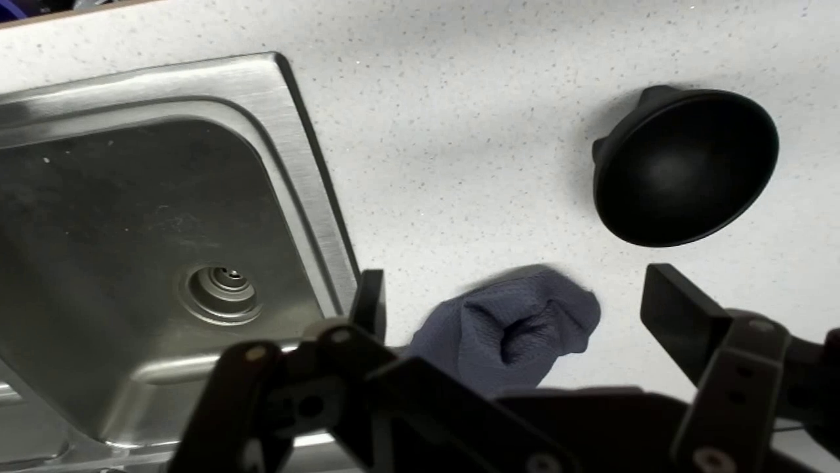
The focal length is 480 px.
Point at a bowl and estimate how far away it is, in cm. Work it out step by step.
Location: (685, 167)
Endpoints: (594, 166), (776, 166)
Size in pixels = 776 - 594 = 182 px
Real size: about 12.6 cm
Distance = focal length * real size / size in pixels = 480 * 12.6 / 182 = 33.2 cm
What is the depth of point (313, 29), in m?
0.325
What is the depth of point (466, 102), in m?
0.358
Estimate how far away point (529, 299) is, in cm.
44.0
